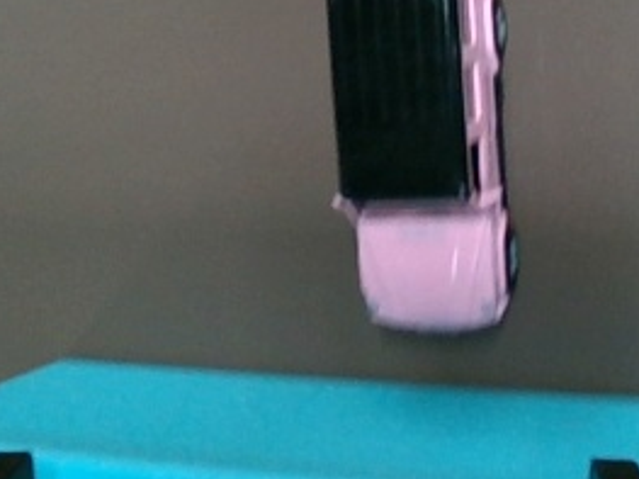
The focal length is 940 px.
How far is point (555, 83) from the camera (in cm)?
32.3
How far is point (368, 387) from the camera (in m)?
0.344
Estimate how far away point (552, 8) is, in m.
0.321
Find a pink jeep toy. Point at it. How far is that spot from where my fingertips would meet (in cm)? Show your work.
Where the fingertips would meet: at (320, 477), depth ≈ 16.4 cm
Pink jeep toy: at (416, 23), depth ≈ 28.5 cm
Ahead = object depth - fingertip depth = 28.5 - 16.4 = 12.1 cm
Right of the fingertips ≈ 2.1 cm
Down from the fingertips ≈ -9.4 cm
Total distance = sqrt(ahead^2 + right^2 + down^2) = sqrt(12.1^2 + 2.1^2 + (-9.4)^2) = 15.5 cm
